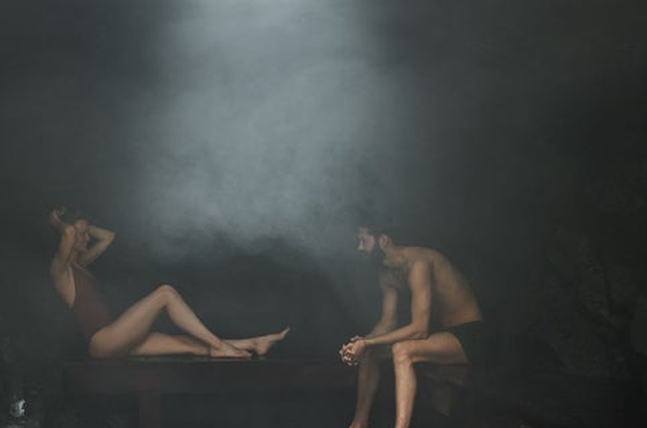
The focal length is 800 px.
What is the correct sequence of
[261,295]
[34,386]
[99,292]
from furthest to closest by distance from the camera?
[261,295] > [99,292] > [34,386]

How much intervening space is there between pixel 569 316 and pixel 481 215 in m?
1.20

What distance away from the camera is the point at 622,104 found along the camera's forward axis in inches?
209

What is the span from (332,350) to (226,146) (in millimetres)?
2113

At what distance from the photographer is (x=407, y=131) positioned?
6.95 metres

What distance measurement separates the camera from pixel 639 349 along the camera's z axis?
512 cm

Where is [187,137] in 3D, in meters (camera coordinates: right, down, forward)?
(-1.23, -0.70, 7.15)

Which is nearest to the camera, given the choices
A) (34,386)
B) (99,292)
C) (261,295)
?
(34,386)

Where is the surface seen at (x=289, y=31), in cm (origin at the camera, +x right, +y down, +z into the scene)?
(-26, -140, 613)

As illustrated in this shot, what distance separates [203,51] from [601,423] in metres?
4.30

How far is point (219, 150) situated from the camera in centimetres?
721

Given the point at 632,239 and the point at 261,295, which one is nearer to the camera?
the point at 632,239

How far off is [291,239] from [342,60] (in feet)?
5.65

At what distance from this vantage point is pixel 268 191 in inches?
285

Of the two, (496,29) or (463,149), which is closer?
(496,29)

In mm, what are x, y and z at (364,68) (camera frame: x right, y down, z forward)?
(325, -1197, 6614)

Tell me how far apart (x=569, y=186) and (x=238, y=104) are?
2.85m

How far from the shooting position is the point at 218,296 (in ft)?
24.7

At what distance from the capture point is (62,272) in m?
5.79

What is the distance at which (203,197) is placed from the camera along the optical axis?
7.23 meters

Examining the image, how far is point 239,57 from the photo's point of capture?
6492mm

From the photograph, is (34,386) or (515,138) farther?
(515,138)

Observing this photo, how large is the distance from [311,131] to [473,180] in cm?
146
